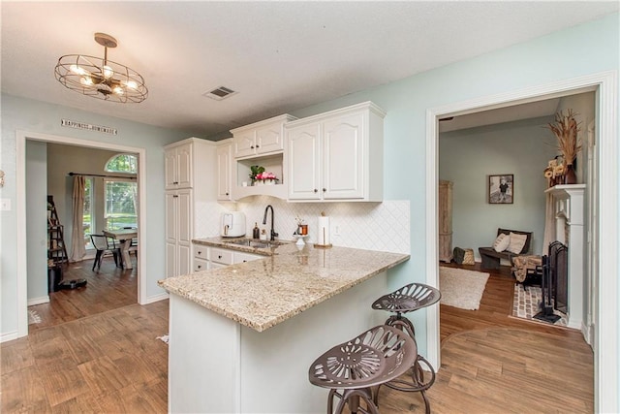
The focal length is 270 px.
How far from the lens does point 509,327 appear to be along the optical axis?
304cm

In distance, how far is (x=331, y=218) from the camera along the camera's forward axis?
3016mm

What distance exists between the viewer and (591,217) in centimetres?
222

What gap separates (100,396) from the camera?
1.98 m

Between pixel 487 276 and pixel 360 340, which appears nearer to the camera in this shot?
pixel 360 340

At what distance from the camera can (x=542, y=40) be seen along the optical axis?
188cm

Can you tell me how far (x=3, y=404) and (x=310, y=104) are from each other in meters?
3.52

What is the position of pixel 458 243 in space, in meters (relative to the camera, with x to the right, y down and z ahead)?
(3.46, 0.86, 6.39)

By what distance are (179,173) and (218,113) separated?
1025 mm

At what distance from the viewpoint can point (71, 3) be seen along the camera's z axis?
1.55m

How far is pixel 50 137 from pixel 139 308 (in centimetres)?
228

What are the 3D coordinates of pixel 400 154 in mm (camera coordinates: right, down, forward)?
(823, -475, 2498)

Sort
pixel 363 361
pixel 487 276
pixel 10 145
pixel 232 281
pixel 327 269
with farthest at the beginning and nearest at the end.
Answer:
pixel 487 276 > pixel 10 145 > pixel 327 269 > pixel 232 281 > pixel 363 361

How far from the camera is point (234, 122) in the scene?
380 centimetres

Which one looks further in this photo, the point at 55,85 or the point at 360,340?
the point at 55,85

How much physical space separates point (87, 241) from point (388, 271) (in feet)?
24.6

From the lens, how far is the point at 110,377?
219 cm

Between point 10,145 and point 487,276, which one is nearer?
point 10,145

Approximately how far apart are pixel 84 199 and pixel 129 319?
482 centimetres

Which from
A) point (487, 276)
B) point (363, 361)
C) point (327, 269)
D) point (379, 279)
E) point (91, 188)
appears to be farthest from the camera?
point (91, 188)

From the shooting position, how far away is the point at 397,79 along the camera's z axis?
249cm

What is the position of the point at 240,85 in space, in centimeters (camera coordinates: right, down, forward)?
(-67, -117, 264)

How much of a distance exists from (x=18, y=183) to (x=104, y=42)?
2.07 meters
